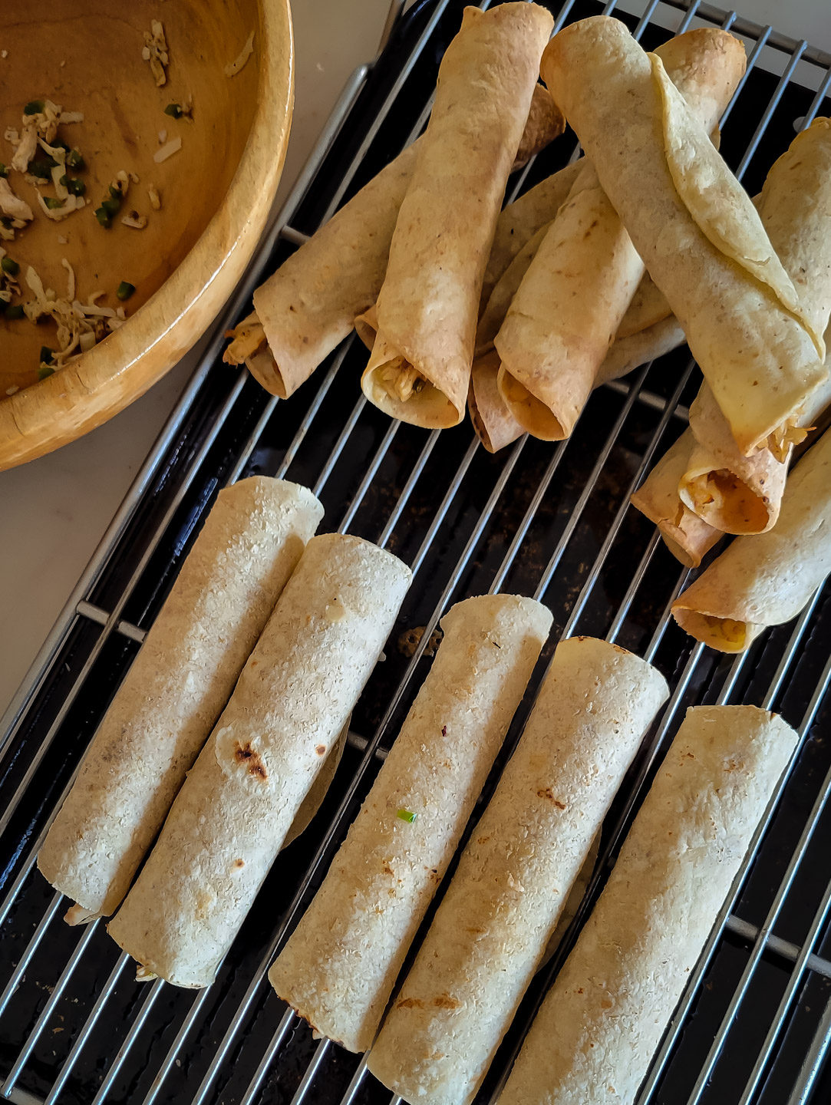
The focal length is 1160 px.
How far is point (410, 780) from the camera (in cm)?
34.5
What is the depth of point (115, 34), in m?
0.387
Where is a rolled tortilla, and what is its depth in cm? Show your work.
Location: (411, 820)
Endpoints: (315, 1026), (517, 598)
Size in the image = √((517 − 315)² + (1026 − 598)²) = 473 px
True size ≈ 14.0 cm
Distance = focal length × true size ÷ size in the image = 1160 × 14.0 ÷ 473 = 34.3 cm
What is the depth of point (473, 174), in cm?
36.4
